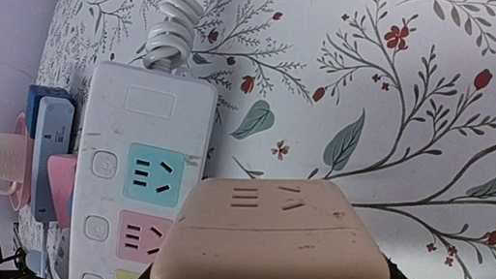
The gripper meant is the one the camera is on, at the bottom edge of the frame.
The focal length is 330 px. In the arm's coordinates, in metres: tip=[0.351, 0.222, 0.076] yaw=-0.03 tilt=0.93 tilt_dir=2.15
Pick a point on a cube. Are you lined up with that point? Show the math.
Cube: pixel (268, 263)
Spot straight below the gripper: (356, 243)
Gap right in the image ≈ 0.020 m, ignoring height (the point only appears left of the landing spot because of the viewpoint)
Gap up in the image ≈ 0.011 m, ignoring height (the point only appears below the landing spot because of the viewpoint)
Image right, in the arm's axes = (cos(yaw), sin(yaw)) = (cos(-0.03), sin(-0.03)) = (1.000, -0.030)
Image up, in the arm's axes = (-sin(yaw), cos(yaw)) = (0.030, 1.000)
Move = gap right × image right + gap up × image up = 0.020 × (1.000, -0.030) + 0.011 × (0.030, 1.000) = (0.020, 0.010) m
New position = tip + move = (0.351, 0.222) + (0.020, 0.010) = (0.371, 0.232) m
Length of the move = √(0.020² + 0.010²) = 0.022 m
Lined up (within 0.02 m)? 0.022 ≥ 0.02, so no
